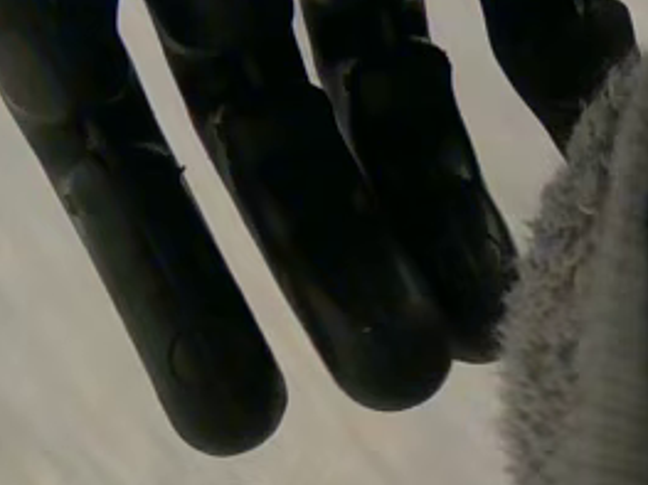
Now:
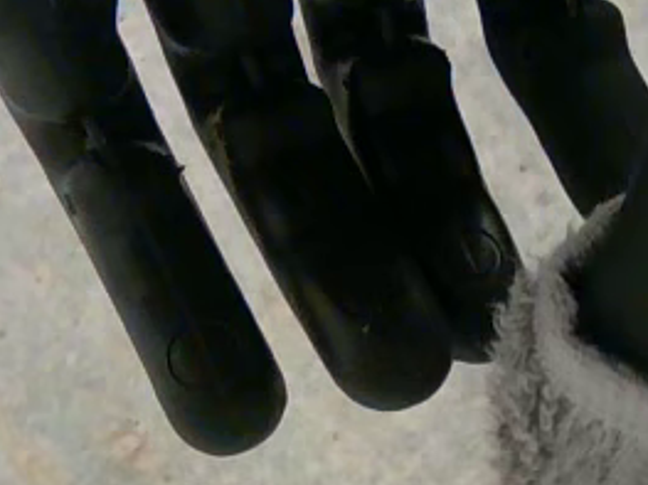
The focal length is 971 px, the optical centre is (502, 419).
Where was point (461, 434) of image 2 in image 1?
hidden
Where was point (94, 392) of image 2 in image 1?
out of view
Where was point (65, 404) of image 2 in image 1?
out of view
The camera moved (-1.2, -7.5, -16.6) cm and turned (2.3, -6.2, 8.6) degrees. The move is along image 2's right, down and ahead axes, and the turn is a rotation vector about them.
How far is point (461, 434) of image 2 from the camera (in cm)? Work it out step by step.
Match in image 1: hidden, so can't triangulate
Depth by eye ≈ 74.7 cm
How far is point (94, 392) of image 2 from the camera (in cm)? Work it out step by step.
Match in image 1: out of view, so can't triangulate
Depth by eye ≈ 67.3 cm
